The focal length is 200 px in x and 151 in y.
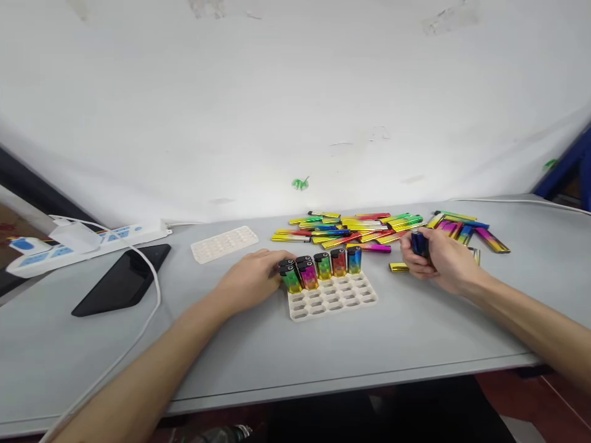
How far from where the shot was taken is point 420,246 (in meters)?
0.236

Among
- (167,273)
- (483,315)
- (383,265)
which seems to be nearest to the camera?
(483,315)

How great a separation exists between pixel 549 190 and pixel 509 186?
118 mm

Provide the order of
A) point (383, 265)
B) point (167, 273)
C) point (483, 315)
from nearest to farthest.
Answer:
point (483, 315) < point (383, 265) < point (167, 273)

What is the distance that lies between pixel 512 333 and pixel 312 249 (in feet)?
0.954

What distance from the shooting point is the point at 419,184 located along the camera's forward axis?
0.438m

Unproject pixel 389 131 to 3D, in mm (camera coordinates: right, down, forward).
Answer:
(189, -238, 369)

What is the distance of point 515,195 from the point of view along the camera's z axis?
0.447 m

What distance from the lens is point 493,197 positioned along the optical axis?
1.481ft

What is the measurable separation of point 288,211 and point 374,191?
22.1 centimetres

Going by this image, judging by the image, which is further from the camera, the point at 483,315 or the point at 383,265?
the point at 383,265

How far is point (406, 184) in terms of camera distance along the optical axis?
43.8 centimetres

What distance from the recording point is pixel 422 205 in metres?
0.475

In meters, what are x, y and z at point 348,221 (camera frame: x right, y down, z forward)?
(0.115, 0.000, 0.410)

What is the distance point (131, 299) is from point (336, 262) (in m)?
0.322

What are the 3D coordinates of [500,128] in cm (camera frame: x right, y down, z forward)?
(42.7, -25.9, 35.1)

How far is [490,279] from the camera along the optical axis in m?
0.184

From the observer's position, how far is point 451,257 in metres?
0.194

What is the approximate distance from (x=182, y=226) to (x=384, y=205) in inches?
20.44

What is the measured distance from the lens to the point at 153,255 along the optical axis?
42.6 cm

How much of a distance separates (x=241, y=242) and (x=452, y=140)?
1.704 feet
